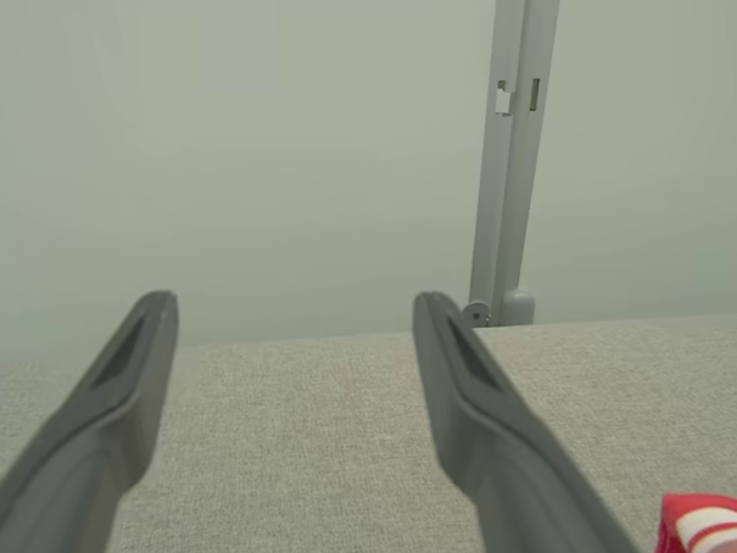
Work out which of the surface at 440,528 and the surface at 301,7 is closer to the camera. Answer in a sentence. Between the surface at 440,528 and the surface at 301,7, the one that comes first in depth is the surface at 440,528.
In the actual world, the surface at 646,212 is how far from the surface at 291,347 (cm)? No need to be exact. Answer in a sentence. Between the surface at 646,212 and the surface at 291,347, the distance is 53 cm.
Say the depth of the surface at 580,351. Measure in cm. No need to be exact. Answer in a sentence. Relative to the camera, the surface at 580,351 sits at a depth of 42 cm.
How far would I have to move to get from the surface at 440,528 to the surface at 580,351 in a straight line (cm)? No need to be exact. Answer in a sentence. The straight-line distance between the surface at 440,528 and the surface at 580,351 is 20 cm.
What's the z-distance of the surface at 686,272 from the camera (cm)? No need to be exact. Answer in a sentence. From the viewpoint of this photo, the surface at 686,272 is 81 cm away.
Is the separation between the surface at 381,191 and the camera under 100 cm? yes
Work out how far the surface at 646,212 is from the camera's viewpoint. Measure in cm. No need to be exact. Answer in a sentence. In this image, the depth of the surface at 646,212 is roughly 77 cm.
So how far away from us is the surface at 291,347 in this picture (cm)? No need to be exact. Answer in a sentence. From the lens, the surface at 291,347 is about 43 cm away.
